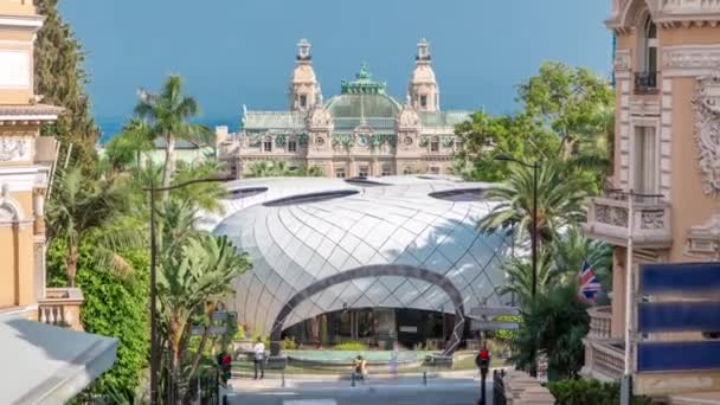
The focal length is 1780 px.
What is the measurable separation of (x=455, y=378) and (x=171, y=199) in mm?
13128

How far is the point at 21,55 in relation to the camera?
3080 centimetres

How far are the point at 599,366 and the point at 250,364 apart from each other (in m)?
38.0

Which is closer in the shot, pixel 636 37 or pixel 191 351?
pixel 636 37

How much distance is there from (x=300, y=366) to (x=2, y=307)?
4246 cm

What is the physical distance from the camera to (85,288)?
1861 inches

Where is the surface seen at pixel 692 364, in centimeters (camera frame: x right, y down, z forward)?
(433, 211, 2317)

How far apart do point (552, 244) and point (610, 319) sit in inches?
1221

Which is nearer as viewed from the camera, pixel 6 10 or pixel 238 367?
pixel 6 10

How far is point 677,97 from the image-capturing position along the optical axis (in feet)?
105

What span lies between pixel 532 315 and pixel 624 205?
44.8 ft

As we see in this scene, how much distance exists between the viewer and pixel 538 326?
149 feet

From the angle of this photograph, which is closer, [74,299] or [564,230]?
[74,299]

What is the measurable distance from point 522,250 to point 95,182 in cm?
3264

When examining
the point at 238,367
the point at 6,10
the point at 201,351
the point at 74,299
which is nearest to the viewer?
the point at 6,10

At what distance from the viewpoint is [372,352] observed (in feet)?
249

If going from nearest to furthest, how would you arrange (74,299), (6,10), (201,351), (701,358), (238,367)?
1. (701,358)
2. (6,10)
3. (74,299)
4. (201,351)
5. (238,367)

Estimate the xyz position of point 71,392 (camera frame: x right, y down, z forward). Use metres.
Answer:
(-3.49, 2.30, 21.53)

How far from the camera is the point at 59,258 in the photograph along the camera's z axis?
4897 centimetres

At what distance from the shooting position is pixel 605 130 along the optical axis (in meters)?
70.1

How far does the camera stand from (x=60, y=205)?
4609cm

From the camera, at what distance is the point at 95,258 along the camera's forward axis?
4681 centimetres

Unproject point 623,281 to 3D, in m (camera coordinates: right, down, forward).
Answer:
(5.09, 1.52, 34.31)
